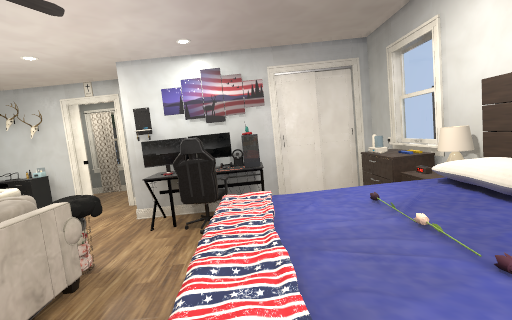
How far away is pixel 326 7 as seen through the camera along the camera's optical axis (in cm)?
303.6

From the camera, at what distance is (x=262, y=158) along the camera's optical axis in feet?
14.393

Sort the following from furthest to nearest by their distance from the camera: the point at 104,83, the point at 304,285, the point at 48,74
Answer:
the point at 104,83, the point at 48,74, the point at 304,285

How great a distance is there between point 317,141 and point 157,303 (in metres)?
3.188

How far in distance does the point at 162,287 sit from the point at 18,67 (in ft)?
12.933

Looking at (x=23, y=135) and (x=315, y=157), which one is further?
(x=23, y=135)

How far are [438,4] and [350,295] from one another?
3.034 metres

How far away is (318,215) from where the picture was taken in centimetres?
148.3

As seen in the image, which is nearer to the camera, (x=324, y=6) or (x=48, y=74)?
(x=324, y=6)

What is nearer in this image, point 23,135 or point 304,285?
point 304,285

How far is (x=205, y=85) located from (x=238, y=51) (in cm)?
71.7

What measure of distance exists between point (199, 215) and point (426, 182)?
3170mm

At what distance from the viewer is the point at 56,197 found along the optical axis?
5454mm

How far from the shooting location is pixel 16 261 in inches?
71.04

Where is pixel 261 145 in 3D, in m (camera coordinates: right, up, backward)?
(0.086, 0.227, -4.367)

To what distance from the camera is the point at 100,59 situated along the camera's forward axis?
4.013m

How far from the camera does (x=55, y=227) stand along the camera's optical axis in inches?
85.79

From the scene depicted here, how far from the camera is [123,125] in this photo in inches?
210.58

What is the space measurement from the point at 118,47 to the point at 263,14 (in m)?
1.945

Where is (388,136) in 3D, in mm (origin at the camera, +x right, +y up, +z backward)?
(1846, 327, -3885)

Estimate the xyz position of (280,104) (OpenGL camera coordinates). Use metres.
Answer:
(0.380, 0.861, -4.325)

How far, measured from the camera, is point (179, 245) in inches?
123.46

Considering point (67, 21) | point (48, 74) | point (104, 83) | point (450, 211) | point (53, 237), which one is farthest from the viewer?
point (104, 83)
